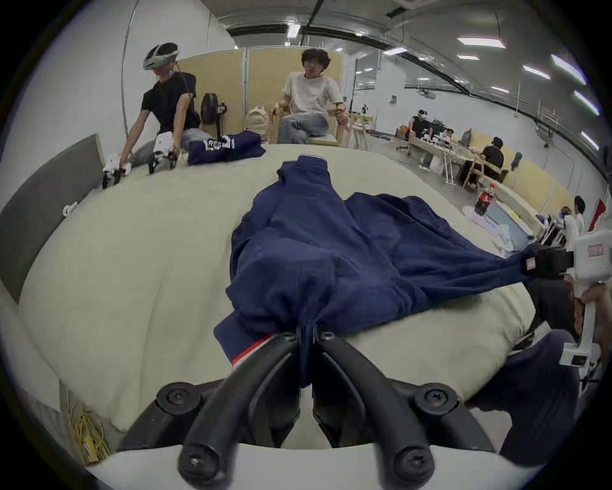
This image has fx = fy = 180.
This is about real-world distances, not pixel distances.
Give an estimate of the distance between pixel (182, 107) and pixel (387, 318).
131.6 cm
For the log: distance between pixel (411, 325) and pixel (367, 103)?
822.7 cm
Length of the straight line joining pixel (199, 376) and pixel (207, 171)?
65.8 cm
